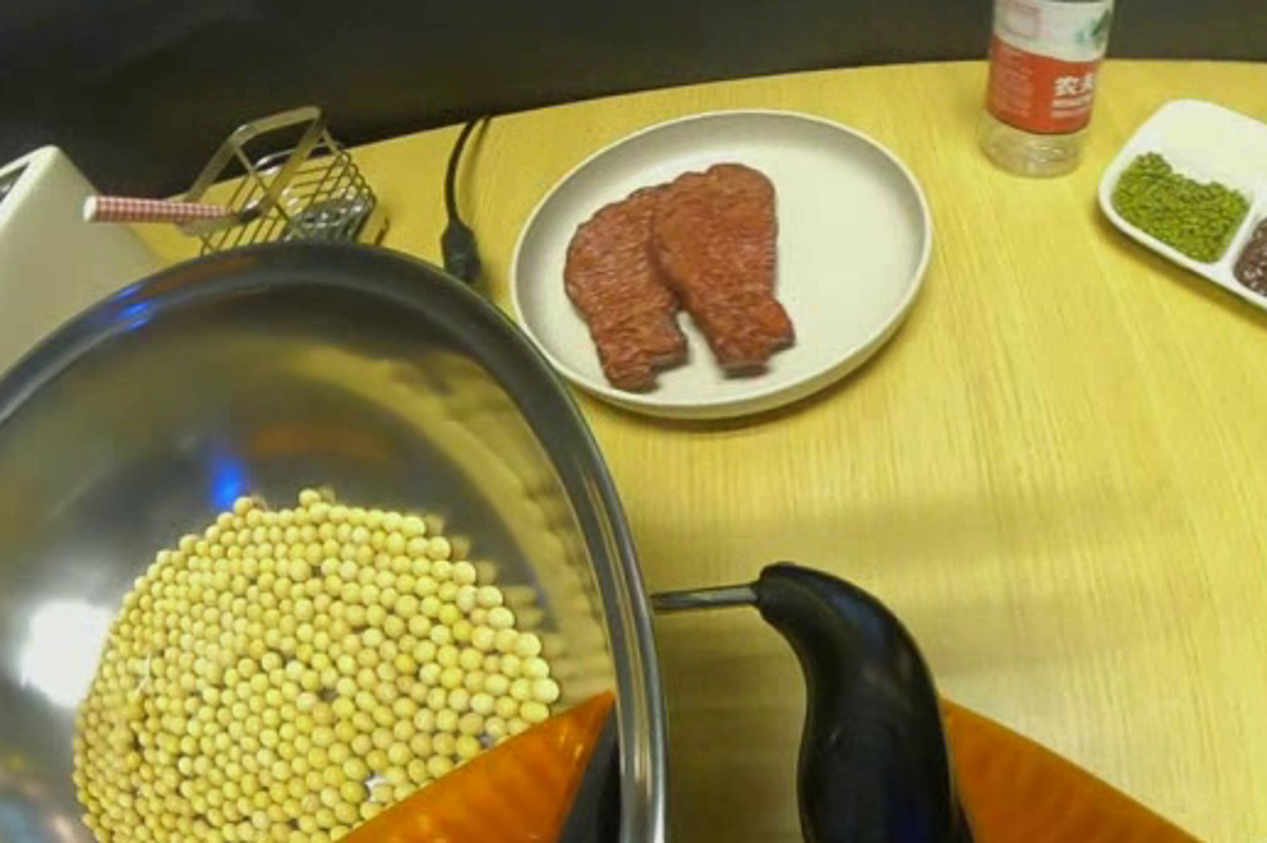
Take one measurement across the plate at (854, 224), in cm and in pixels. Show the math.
Actual size: about 20.8 cm
Edge pixels: (510, 264), (927, 264)
Apparent size = 927 - 510 = 417 px
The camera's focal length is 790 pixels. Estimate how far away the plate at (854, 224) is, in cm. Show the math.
Distance from the camera = focal length * actual size / apparent size = 790 * 20.8 / 417 = 39.4 cm
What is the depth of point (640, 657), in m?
0.111
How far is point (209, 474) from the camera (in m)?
0.208
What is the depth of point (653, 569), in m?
0.308
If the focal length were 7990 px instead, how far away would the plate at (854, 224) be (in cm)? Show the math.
Distance from the camera = focal length * actual size / apparent size = 7990 * 20.8 / 417 = 398.5 cm
